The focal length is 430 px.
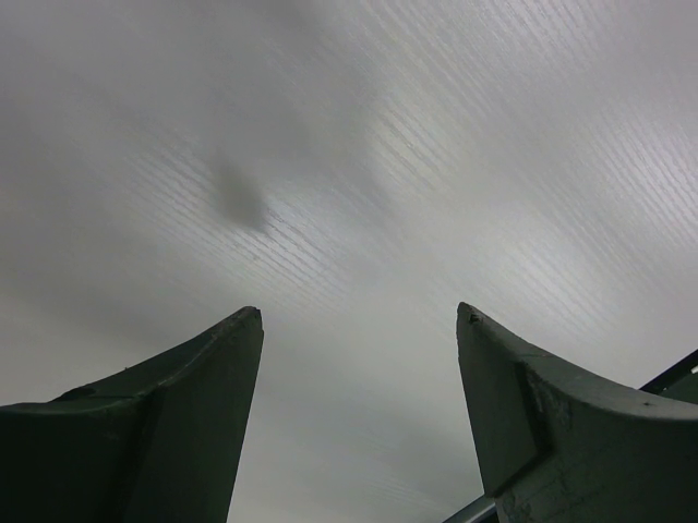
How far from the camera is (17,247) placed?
162 millimetres

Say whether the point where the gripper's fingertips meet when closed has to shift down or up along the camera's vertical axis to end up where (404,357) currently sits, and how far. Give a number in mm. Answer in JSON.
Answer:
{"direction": "down", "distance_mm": 32}

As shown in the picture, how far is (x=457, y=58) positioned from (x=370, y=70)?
3.2cm

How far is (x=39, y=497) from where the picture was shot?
5.2 centimetres

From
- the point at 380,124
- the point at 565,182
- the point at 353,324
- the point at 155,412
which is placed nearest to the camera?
the point at 155,412

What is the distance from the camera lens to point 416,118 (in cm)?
16.1

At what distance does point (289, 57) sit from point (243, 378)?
10.6 cm

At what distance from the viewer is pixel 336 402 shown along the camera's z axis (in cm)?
23.6

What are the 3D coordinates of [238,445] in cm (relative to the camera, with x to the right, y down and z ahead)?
(-3.3, 5.3, 12.2)

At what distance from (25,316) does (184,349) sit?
0.12 metres

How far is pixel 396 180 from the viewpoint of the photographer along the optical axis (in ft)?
0.57

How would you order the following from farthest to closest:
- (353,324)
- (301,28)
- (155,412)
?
(353,324), (301,28), (155,412)

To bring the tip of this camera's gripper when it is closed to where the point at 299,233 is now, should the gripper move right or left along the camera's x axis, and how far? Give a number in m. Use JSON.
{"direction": "left", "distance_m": 0.024}

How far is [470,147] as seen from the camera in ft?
0.56

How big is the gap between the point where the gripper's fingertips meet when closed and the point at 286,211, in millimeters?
54

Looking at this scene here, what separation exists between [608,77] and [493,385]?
13.4cm

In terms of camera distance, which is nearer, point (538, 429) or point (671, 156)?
point (538, 429)

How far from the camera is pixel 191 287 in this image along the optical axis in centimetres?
18.3

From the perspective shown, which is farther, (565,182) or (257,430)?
(257,430)

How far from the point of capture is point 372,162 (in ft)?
0.55

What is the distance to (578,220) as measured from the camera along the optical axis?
198 millimetres

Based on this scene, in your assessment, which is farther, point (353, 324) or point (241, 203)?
point (353, 324)

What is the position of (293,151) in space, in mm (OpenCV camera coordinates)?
(-23, -41, 160)

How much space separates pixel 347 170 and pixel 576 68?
9.5 centimetres

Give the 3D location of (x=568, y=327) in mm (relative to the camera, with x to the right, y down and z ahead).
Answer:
(119, 36, 235)

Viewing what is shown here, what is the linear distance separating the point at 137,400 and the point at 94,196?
0.12 m

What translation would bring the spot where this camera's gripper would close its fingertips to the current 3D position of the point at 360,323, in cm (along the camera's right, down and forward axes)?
(0.2, 1.1, 6.0)
